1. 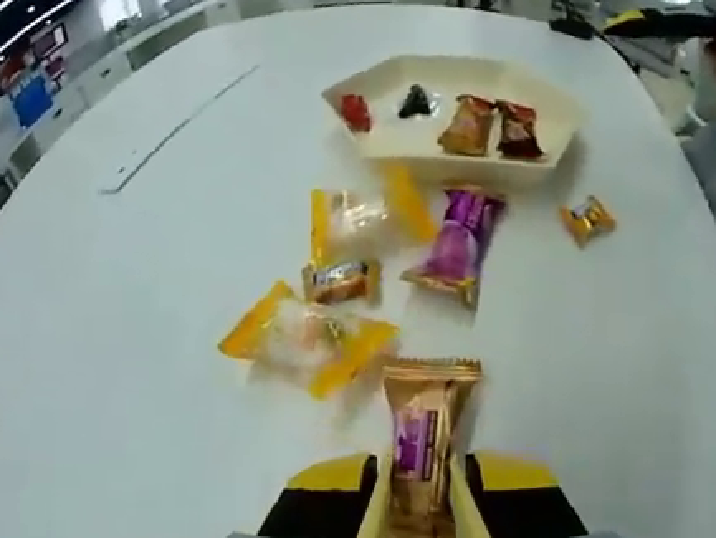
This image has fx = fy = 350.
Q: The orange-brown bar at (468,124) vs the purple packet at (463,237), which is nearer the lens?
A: purple packet
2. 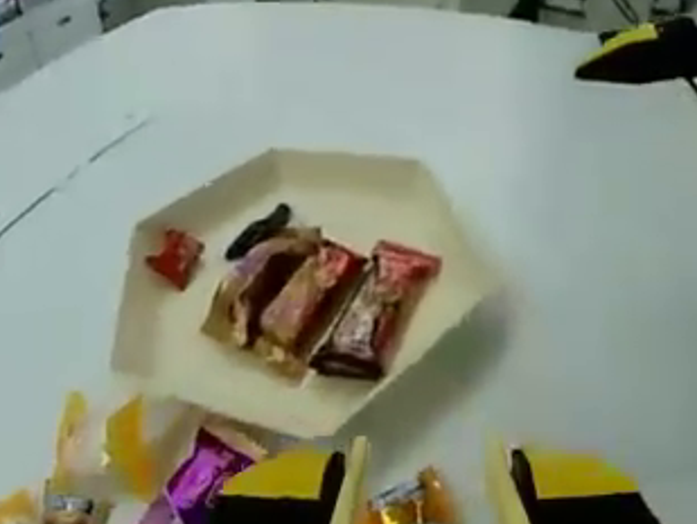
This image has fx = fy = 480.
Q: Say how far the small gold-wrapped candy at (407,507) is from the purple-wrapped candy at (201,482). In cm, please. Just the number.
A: 8.5
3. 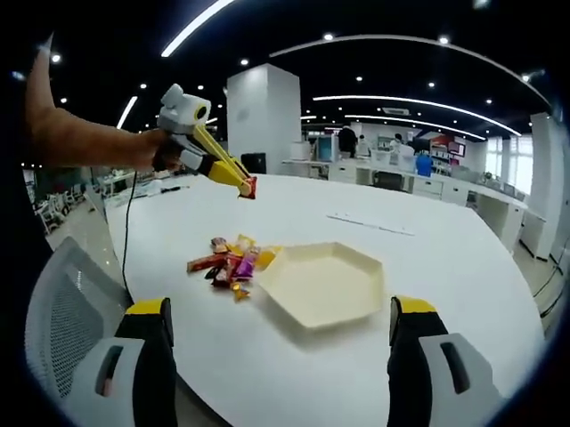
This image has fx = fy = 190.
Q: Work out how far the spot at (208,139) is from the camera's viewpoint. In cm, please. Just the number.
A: 26.8
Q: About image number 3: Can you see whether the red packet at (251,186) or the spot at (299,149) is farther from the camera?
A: spot at (299,149)
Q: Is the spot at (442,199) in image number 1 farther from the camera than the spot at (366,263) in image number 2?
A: no
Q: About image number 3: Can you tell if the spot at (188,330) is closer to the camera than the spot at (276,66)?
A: yes
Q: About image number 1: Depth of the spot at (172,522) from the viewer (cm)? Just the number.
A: 12.4
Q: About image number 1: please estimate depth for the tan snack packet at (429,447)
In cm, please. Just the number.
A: 11.4
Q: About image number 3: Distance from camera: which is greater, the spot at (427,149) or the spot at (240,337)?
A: spot at (427,149)
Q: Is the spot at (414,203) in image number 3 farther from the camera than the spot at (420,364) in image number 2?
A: yes
